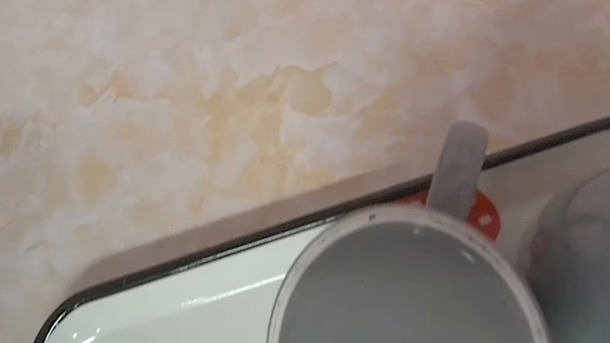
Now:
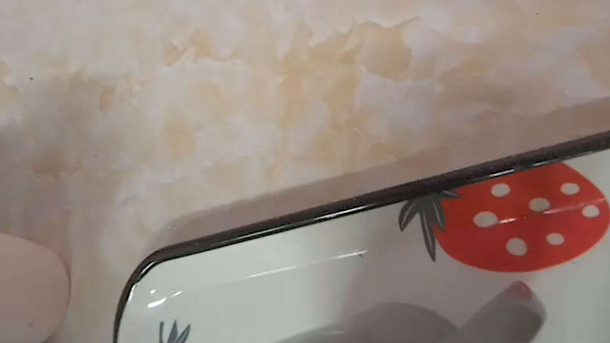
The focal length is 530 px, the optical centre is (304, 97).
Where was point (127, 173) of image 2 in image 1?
[35, 218]
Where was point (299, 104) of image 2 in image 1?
[226, 140]
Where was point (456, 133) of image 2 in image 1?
[373, 161]
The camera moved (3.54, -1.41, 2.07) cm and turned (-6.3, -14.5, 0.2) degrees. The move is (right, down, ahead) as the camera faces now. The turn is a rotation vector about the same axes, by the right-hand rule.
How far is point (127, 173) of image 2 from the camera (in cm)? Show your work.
Match in image 1: (35, 218)
Lens distortion: small, but non-square pixels can throw off triangulation
Estimated depth ~ 33.7 cm
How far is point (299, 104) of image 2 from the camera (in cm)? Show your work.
Match in image 1: (226, 140)
Lens distortion: small
Corrected for the turn = (226, 140) rotated by (6.3, 14.5, -0.2) degrees = (361, 81)
Shift in x = 361 - 299 = 62 px
Pixels from centre = 361 - 304 = 57 px
Depth = (focal length * move right - pixels from centre * move ahead) / shift = (530 * 3.54 - 57 * 2.07) / 62 = (1876.2 - 117.99) / 62 = 1758.21 / 62 = 28.4 cm
